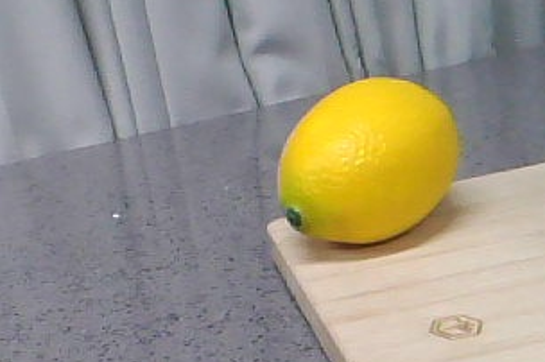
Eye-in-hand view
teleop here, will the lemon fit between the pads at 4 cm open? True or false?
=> False.
